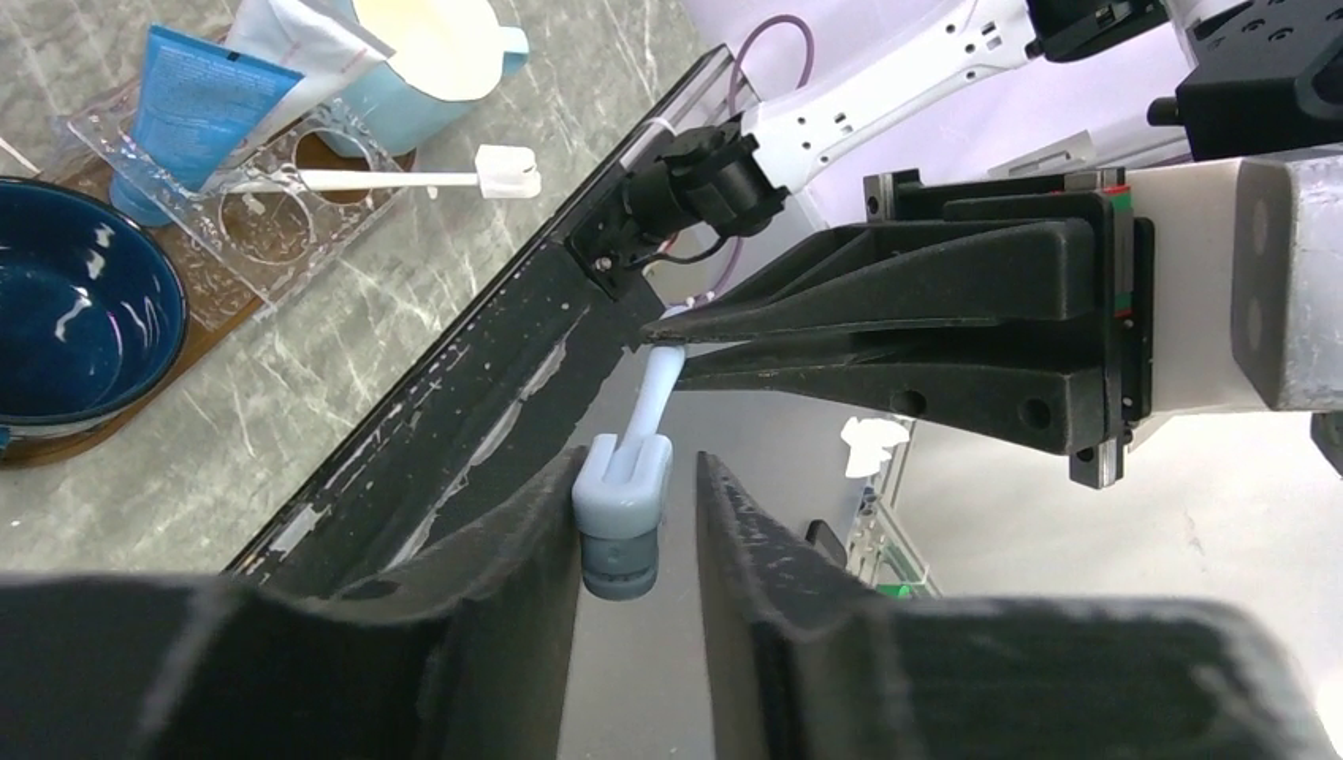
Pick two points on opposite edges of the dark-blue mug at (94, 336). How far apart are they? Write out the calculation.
True size ≈ 8.5 cm
Edge pixels: (94, 200), (94, 426)
Size in pixels = 426 − 200 = 226 px
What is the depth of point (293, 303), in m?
0.40
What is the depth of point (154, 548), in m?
0.34
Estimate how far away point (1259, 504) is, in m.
1.18
